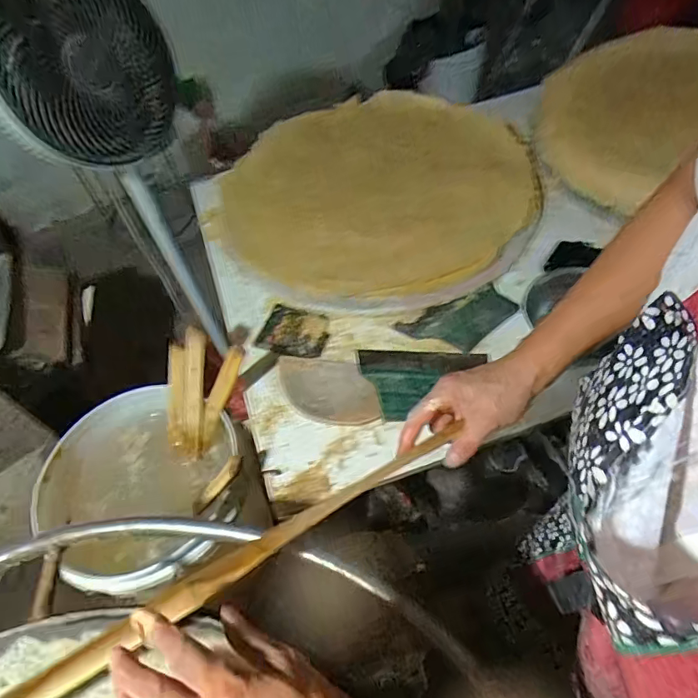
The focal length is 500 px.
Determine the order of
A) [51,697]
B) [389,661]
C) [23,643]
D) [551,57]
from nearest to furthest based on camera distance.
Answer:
[51,697] < [23,643] < [389,661] < [551,57]

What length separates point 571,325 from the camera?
17.15 inches

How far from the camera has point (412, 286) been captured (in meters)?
0.835

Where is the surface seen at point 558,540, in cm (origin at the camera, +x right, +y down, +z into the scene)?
(24.7, 22.6, 58.5)

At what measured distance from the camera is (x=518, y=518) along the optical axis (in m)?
1.277

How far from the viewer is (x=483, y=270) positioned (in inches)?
33.39

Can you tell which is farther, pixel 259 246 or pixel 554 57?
pixel 554 57

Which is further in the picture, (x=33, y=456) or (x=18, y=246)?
(x=18, y=246)

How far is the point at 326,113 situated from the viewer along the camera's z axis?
3.754 feet

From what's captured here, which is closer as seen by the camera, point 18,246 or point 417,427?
point 417,427

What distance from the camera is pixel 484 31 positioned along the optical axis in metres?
2.030

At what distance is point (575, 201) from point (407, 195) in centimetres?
33.3

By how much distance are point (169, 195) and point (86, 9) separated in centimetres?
136.3

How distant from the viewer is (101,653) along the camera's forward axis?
37.7 centimetres

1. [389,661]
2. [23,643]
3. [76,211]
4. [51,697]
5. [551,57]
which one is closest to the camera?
[51,697]

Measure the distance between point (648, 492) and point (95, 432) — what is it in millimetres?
767

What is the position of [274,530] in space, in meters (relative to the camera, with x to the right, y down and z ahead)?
(-0.064, 0.155, 0.422)

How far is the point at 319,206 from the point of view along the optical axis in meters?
1.014

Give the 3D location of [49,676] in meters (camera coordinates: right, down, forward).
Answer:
(-0.227, 0.248, 0.375)

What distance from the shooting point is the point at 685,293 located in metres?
0.235

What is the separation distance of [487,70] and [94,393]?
1.990 meters

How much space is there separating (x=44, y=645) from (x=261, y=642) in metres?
0.229

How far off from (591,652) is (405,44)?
2.181 metres
